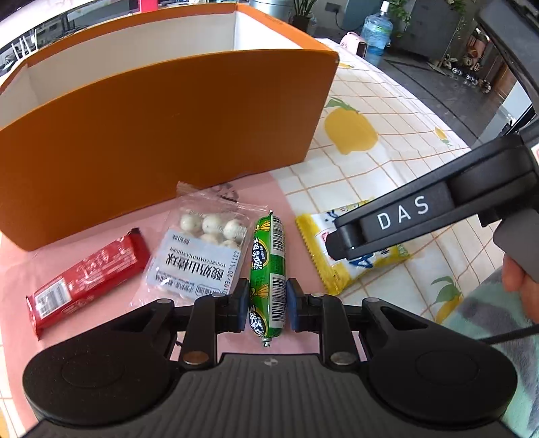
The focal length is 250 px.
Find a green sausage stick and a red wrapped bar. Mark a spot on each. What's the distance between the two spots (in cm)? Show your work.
Green sausage stick: pixel (267, 273), depth ≈ 14.5 cm
Red wrapped bar: pixel (87, 279), depth ≈ 13.6 cm
Offset across the image ≈ 12.4 cm
Depth offset = 14.5 - 13.6 = 0.9 cm
Straight-line distance = √(offset across the image² + depth offset²) = √(12.4² + 0.9²) = 12.4 cm
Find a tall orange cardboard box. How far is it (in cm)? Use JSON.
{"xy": [161, 134], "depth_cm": 14.1}
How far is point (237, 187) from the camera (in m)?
0.210
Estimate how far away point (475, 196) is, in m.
0.063
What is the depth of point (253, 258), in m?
0.157
